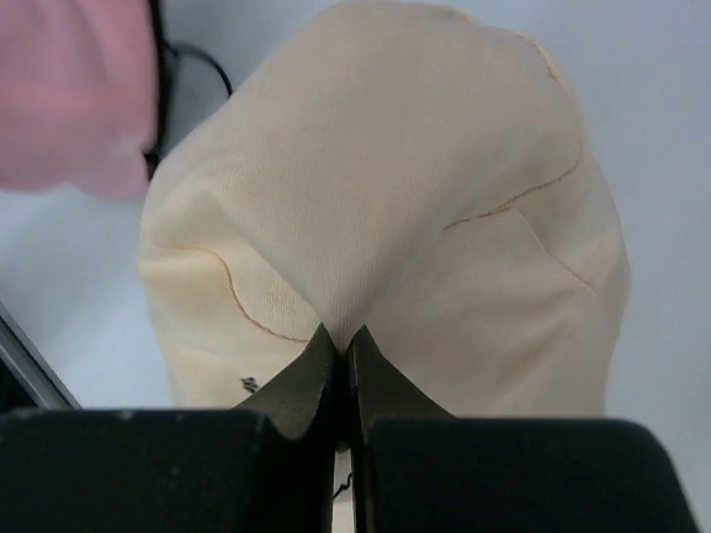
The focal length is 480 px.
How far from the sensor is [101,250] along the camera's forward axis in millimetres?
474

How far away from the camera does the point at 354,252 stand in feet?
0.473

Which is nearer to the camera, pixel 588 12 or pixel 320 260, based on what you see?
pixel 320 260

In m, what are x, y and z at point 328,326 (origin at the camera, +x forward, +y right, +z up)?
(0.127, -0.007, -0.016)

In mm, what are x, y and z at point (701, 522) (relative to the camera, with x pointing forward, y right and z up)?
(385, 277, -205)

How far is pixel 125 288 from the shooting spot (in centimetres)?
46.9

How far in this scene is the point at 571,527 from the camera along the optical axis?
0.099ft

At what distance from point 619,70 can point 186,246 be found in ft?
1.307

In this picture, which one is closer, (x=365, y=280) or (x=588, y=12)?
(x=365, y=280)

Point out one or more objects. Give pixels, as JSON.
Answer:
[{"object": "tan bucket hat", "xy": [394, 200]}]

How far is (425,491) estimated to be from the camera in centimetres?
3.2

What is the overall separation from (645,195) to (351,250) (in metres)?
0.351

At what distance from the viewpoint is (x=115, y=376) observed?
469 millimetres

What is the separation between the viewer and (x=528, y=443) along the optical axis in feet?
0.110

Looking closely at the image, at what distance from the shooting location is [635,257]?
396 millimetres

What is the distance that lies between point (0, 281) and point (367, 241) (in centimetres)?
50.9

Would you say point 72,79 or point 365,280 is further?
point 72,79

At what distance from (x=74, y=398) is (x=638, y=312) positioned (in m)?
0.528
